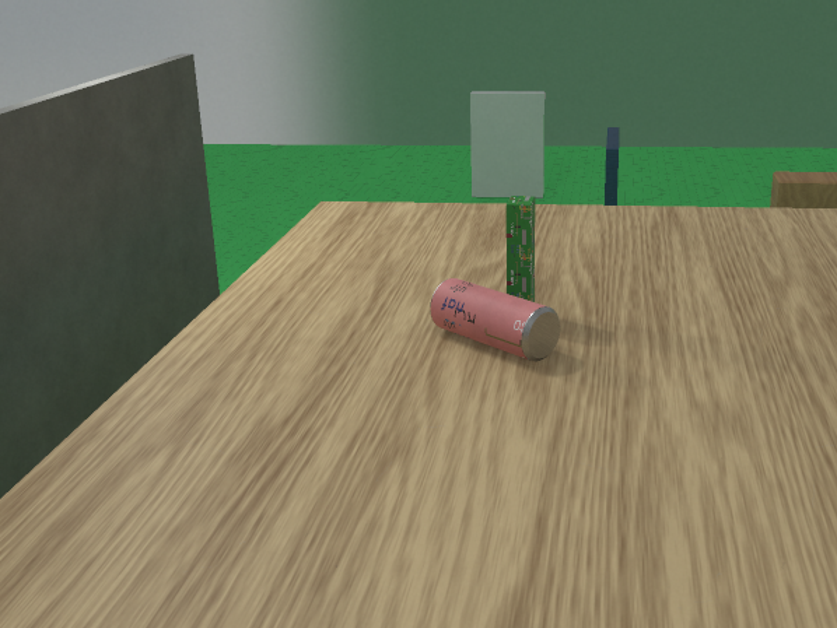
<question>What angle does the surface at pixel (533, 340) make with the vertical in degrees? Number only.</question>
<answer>0</answer>
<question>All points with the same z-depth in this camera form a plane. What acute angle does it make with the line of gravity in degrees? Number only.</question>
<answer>20</answer>
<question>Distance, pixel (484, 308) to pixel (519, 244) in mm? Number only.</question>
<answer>92</answer>
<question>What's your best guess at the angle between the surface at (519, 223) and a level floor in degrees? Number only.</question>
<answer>90</answer>
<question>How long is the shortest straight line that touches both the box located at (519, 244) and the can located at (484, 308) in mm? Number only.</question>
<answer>23</answer>
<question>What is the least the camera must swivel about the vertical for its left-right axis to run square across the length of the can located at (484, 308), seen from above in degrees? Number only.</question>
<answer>41</answer>
